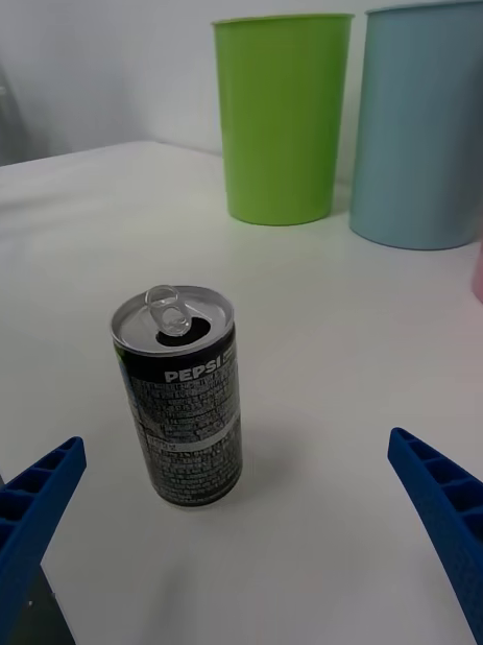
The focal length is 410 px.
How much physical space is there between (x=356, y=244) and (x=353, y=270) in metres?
0.07

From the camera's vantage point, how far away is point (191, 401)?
0.547ft

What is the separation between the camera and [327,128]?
1.609 feet

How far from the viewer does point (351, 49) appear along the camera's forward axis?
0.60 metres

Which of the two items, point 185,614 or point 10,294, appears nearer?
point 185,614

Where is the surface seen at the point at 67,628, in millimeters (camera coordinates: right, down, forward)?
(-72, 127, 165)

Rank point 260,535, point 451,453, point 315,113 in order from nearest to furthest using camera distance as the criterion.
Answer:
point 260,535, point 451,453, point 315,113

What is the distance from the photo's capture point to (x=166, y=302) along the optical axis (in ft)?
0.58

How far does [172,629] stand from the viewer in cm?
16.3

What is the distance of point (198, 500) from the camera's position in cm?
20.5

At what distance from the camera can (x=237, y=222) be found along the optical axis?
552 millimetres

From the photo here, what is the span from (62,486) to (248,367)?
0.615 feet

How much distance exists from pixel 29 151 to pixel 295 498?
2.08m

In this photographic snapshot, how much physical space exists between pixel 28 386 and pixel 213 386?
0.619 ft

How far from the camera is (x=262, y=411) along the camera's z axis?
0.869ft

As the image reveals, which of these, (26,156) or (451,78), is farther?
(26,156)

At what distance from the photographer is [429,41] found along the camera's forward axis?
1.175 feet

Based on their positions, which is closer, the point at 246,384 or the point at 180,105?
the point at 246,384

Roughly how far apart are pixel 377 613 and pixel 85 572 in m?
0.13

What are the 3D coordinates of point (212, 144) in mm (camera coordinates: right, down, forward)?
(-65, -394, 910)

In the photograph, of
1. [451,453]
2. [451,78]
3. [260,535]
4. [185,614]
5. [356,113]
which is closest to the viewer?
[185,614]

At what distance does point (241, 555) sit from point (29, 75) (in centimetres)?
183.7

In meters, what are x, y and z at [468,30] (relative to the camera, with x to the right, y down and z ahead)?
(0.189, -0.243, 0.345)
